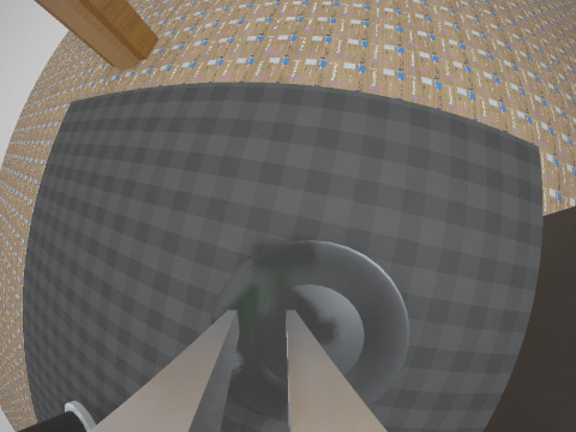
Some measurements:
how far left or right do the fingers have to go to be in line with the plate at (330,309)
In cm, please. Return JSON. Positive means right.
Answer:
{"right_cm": 5.4}
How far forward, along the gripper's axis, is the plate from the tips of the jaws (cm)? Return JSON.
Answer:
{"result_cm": 9.6}
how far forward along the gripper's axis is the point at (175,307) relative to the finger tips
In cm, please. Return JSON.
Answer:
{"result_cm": 12.8}
